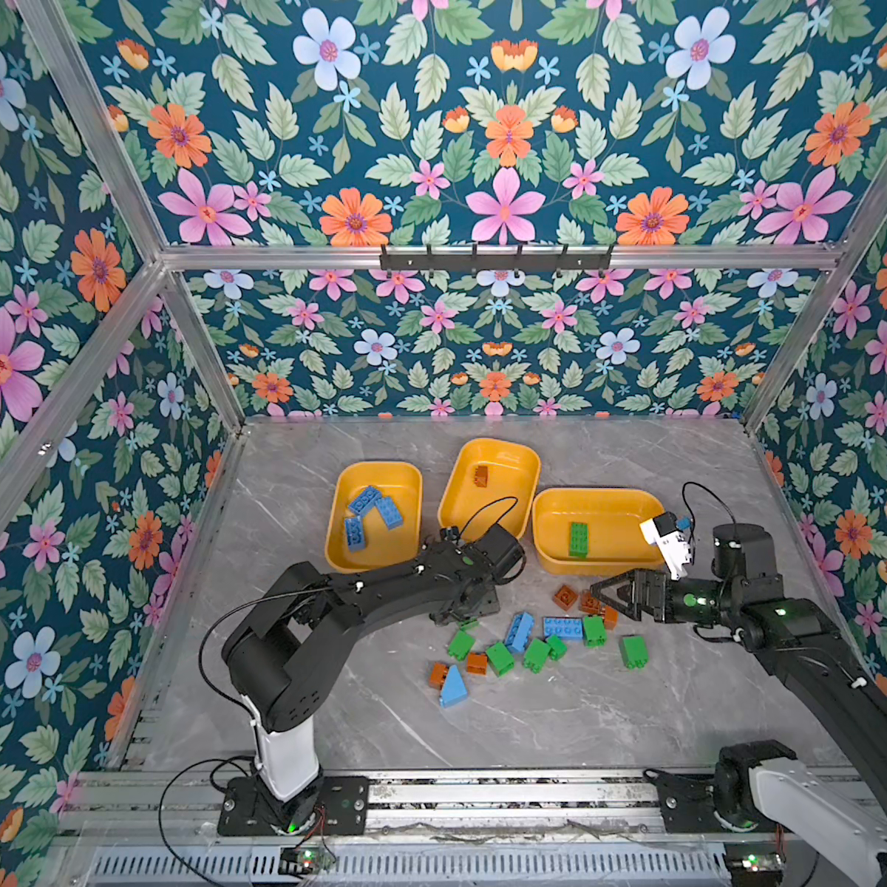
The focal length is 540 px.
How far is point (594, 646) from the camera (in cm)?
89.2
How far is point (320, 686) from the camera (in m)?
0.49
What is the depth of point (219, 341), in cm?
109.9
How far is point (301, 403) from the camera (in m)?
1.23
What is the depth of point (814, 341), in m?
1.06
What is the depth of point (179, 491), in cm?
105.7
